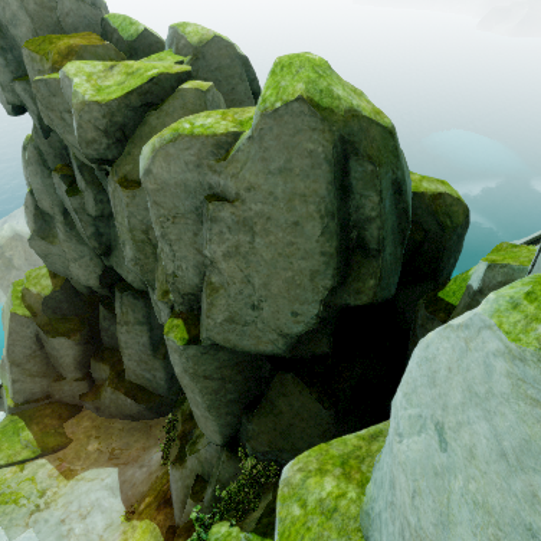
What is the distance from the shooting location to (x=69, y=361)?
2412 cm

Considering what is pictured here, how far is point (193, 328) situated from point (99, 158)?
5624 mm

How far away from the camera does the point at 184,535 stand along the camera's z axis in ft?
45.7

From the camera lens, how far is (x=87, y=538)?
61.2 feet

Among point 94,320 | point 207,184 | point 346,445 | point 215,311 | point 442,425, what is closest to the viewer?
point 442,425

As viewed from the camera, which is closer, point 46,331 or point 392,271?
point 392,271

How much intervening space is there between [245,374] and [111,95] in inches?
305

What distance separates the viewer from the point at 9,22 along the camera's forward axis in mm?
16975

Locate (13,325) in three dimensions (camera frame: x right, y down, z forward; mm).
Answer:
(-12135, 2774, 23238)

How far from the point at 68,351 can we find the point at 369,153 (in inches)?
807

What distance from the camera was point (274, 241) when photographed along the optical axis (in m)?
8.75

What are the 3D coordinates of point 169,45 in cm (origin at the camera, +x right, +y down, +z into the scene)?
(-311, -706, 1575)

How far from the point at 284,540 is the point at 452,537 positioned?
2.59m

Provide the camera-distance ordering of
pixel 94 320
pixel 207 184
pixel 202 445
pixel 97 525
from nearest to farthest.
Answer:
pixel 207 184
pixel 202 445
pixel 97 525
pixel 94 320

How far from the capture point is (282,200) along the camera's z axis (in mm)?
8421

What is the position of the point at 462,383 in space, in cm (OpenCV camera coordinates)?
(159, 93, 358)

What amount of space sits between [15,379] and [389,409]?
19.9 metres

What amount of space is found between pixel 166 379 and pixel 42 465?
6.59 m

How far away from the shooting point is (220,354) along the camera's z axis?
10.5 meters

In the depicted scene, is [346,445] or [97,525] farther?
[97,525]

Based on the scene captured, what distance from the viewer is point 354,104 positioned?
833cm

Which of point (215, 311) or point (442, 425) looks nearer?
point (442, 425)

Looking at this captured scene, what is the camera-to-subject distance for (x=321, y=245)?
27.8 ft
